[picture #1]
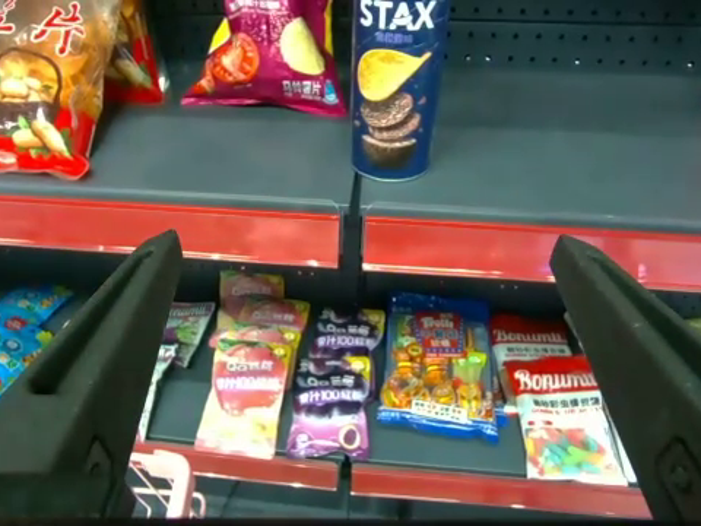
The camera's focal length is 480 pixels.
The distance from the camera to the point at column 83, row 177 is 0.385 meters.
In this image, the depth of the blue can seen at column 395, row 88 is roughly 0.339 meters.
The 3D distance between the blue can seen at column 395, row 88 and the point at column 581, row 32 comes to 0.332 meters.
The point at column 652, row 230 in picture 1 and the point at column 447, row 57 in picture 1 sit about 0.328 meters from each other.
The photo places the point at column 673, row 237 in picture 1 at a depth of 0.344 meters.
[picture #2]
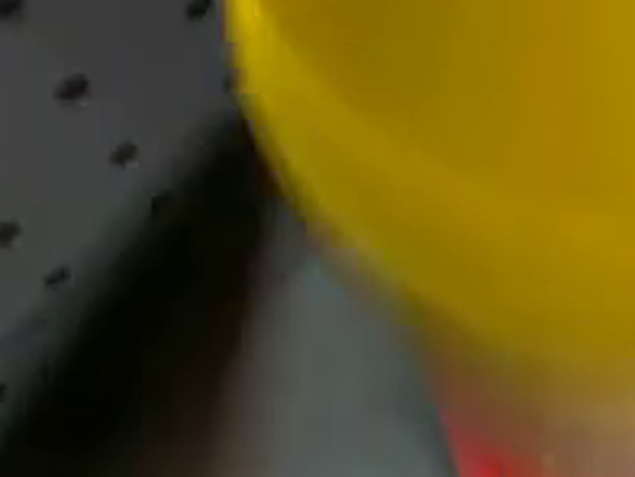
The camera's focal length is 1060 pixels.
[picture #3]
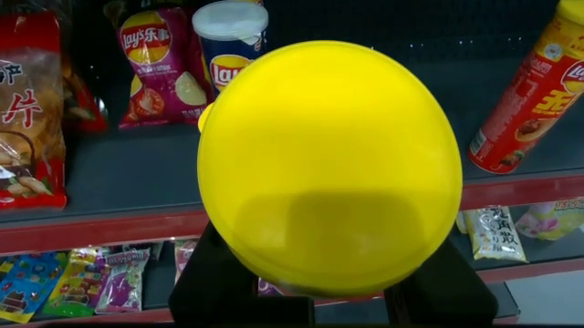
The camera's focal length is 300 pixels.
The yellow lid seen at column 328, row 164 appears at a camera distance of 0.068 meters.
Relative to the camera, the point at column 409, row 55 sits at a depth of 0.585 meters.
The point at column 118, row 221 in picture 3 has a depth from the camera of 0.378 meters.
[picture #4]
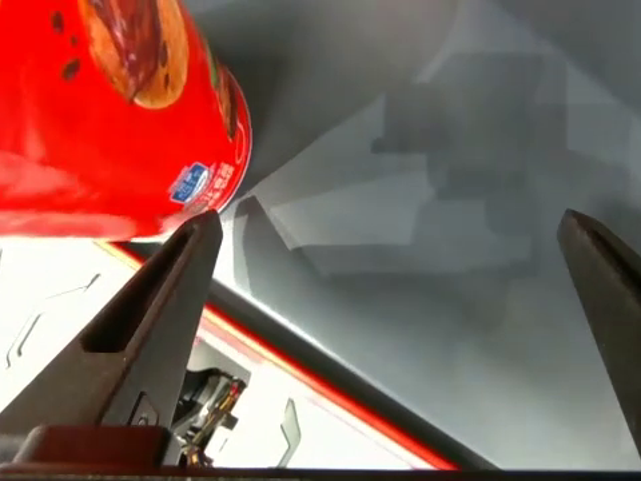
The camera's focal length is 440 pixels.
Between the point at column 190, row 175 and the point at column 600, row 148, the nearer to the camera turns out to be the point at column 190, row 175.
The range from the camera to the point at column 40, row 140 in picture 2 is 0.227 meters.
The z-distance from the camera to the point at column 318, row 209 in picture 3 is 0.065 meters.
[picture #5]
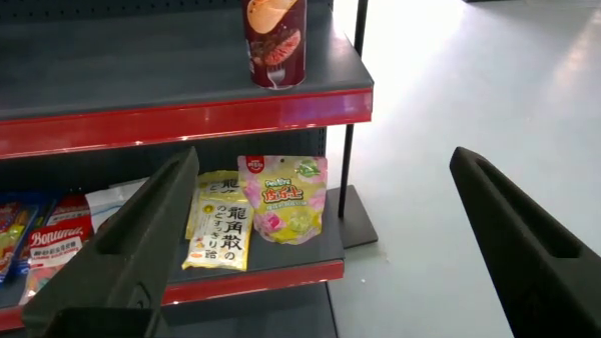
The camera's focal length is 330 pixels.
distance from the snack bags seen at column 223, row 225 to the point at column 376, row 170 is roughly 1.085 meters
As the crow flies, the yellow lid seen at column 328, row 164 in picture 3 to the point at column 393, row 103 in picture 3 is 0.023 meters.
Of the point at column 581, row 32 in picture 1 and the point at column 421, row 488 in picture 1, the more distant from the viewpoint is the point at column 421, row 488 in picture 1.
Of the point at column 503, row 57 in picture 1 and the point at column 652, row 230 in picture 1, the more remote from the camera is the point at column 503, row 57 in picture 1.
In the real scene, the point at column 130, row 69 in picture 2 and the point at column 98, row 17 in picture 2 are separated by 0.016 meters, point to point.
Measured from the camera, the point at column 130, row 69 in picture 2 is 0.224 meters away.
